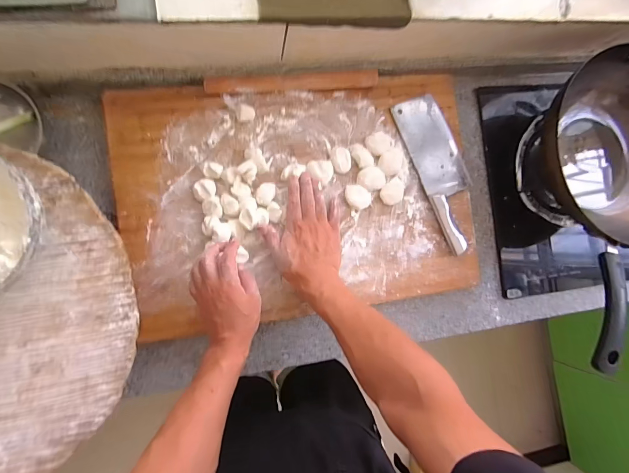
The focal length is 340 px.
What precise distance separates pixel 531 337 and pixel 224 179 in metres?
1.639

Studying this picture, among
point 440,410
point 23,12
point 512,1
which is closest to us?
point 440,410

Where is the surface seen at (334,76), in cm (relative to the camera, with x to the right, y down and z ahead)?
(3.4, -27.1, 57.8)

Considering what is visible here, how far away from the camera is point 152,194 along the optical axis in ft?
1.727

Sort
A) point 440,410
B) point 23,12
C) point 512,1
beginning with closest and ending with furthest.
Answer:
point 440,410 < point 23,12 < point 512,1

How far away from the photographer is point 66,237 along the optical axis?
0.417 meters

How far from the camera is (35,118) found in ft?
1.589

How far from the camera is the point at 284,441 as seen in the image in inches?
18.92

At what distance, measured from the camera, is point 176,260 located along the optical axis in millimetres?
531

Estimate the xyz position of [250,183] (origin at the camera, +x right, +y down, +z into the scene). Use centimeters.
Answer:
(-10.4, -8.6, 55.3)

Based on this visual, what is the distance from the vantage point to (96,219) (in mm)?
424

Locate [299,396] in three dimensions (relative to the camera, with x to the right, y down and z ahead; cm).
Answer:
(-2.9, 30.5, 64.9)

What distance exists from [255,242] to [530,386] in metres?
1.625

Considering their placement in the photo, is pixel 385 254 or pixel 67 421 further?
pixel 385 254

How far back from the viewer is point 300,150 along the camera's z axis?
573 mm

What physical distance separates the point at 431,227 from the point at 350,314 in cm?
25.1

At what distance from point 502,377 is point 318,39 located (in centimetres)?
171.8

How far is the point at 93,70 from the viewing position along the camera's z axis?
0.502 metres

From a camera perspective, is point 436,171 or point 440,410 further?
point 436,171

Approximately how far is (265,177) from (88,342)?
333 mm

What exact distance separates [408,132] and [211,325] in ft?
1.496

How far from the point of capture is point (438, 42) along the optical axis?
1.852 ft

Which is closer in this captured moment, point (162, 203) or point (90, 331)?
point (90, 331)
